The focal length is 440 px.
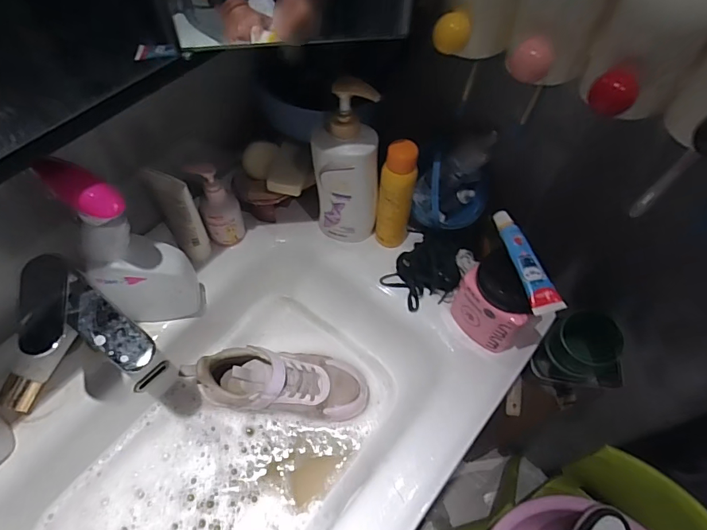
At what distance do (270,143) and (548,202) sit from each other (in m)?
0.405

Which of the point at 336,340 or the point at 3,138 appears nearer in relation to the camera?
the point at 3,138

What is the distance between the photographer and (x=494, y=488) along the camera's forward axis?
1228mm

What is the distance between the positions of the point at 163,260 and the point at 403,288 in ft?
1.032

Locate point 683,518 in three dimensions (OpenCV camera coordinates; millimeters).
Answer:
(554, 428, 783)

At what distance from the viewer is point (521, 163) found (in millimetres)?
636

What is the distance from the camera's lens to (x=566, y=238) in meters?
0.637

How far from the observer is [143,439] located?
587mm

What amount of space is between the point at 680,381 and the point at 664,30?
803 millimetres

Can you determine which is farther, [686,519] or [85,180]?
[686,519]

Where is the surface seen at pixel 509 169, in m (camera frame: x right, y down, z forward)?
(0.221, -0.137, 0.647)

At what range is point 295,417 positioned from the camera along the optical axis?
60.8cm

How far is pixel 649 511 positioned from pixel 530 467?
46.5cm

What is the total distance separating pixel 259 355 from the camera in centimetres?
58.4

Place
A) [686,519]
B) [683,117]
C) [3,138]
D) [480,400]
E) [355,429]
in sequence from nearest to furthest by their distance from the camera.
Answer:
1. [3,138]
2. [683,117]
3. [480,400]
4. [355,429]
5. [686,519]

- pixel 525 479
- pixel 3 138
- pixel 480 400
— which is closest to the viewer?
pixel 3 138

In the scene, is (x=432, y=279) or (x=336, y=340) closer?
(x=432, y=279)

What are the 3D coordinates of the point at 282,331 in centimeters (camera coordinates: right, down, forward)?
(-11.2, 10.4, 68.6)

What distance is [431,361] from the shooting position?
1.927ft

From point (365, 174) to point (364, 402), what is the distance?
30.8 centimetres

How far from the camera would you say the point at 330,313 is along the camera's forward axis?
0.694 m

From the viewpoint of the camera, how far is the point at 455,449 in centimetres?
50.8

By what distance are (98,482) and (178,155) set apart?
1.481ft
